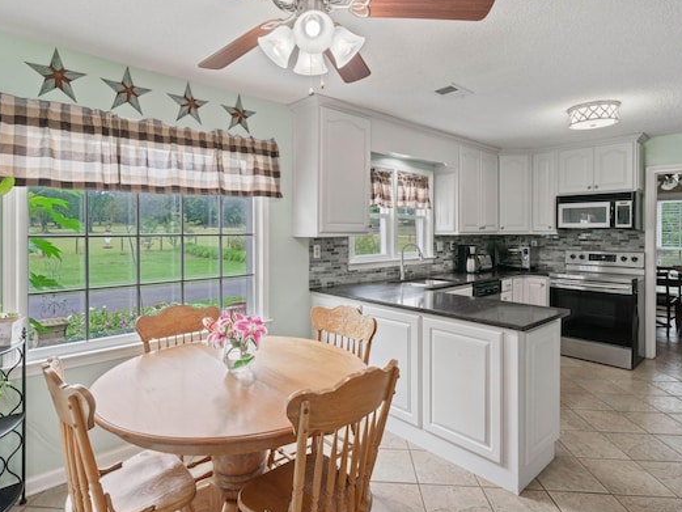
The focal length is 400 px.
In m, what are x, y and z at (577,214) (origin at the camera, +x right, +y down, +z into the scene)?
(2.67, -0.48, 4.64)

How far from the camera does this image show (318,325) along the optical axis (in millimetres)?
2412

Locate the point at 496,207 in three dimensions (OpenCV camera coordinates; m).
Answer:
(1.92, -0.60, 5.02)

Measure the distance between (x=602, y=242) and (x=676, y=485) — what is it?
312 cm

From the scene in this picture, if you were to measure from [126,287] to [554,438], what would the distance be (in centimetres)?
279

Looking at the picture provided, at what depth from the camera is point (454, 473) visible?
238 centimetres

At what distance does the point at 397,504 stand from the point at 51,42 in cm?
306

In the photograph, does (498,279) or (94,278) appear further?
(498,279)

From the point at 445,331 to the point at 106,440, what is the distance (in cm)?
217

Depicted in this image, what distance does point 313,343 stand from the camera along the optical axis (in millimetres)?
2181

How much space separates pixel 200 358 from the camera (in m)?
1.94

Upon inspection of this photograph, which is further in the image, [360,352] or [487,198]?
[487,198]

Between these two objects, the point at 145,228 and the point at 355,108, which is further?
the point at 355,108

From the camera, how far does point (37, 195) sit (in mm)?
2124

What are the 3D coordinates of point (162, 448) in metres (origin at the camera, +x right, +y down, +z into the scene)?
(-0.54, 0.59, 1.19)

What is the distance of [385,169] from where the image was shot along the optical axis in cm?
403

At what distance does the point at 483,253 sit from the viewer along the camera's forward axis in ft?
17.4

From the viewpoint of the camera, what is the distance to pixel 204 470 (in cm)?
220

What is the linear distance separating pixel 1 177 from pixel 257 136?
1608 millimetres

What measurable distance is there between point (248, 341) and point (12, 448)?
148 centimetres

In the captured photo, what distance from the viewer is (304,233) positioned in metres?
3.14

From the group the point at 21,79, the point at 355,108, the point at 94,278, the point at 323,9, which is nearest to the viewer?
the point at 323,9

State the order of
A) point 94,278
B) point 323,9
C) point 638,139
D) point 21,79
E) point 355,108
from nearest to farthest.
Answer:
point 323,9 → point 21,79 → point 94,278 → point 355,108 → point 638,139
